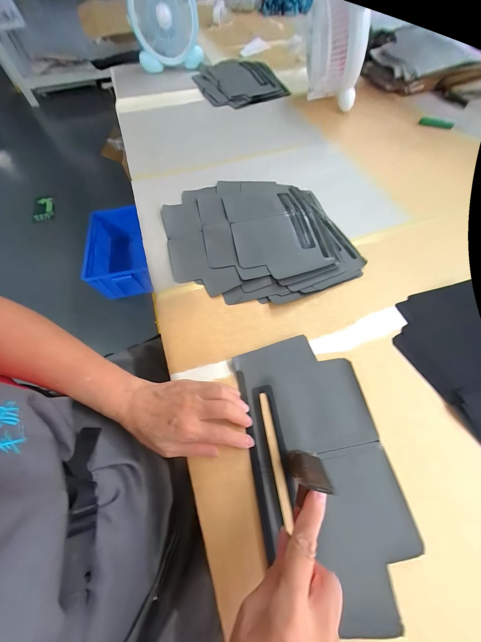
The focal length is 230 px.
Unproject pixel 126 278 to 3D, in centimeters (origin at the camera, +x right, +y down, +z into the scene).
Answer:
(-56.1, -21.0, 111.2)

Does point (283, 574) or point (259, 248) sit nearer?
point (283, 574)

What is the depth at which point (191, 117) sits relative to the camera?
0.764 metres

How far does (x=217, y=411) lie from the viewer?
259mm

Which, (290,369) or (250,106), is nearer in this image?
(290,369)

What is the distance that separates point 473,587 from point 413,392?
0.187 meters

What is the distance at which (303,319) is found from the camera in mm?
368

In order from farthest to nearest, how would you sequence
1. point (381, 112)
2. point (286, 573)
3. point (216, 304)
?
point (381, 112) → point (216, 304) → point (286, 573)

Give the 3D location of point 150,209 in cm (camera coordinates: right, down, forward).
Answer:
(-19.6, -24.2, 49.4)

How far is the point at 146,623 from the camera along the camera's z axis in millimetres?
270

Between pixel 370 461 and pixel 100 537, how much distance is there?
29.9 centimetres

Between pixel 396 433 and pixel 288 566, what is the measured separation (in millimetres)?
204

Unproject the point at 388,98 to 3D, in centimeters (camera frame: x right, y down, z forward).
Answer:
(43.6, -65.3, 66.8)

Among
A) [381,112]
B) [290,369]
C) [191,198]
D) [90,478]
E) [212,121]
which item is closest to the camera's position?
[90,478]

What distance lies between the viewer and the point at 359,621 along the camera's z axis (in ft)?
0.694

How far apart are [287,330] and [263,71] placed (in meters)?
0.877

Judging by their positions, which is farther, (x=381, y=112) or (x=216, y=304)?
(x=381, y=112)

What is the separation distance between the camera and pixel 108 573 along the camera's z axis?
0.212 metres

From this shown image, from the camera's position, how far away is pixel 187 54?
75.3 centimetres

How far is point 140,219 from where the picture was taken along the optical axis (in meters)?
0.485

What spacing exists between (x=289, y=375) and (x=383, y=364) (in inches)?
5.44

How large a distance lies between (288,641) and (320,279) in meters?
0.387

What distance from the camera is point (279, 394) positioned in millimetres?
313
